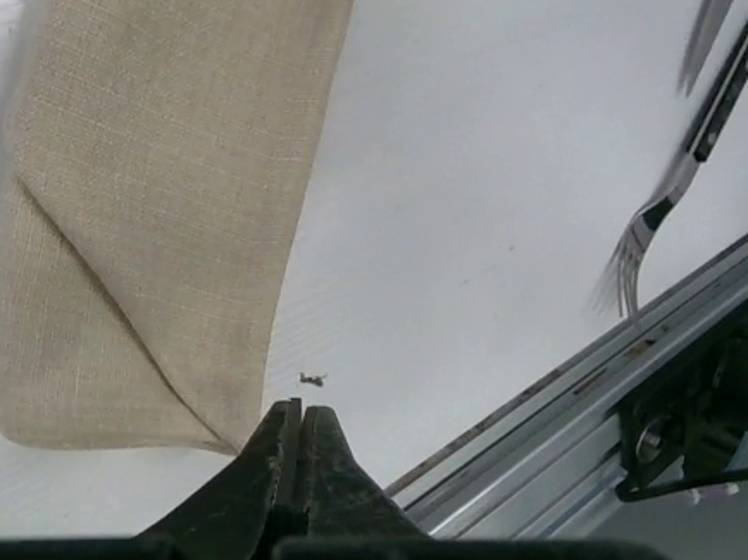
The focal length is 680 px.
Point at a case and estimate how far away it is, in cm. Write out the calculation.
Pixel: (168, 178)
Edges: (3, 140), (301, 204)
Span in pixels = sqrt((301 - 3)^2 + (204 - 140)^2) = 305 px
Physical span: about 9.2 cm
Depth = focal length * physical span / span in pixels = 680 * 9.2 / 305 = 20.5 cm
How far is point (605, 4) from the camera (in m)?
0.298
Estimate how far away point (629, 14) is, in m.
0.309
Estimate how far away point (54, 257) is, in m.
0.189
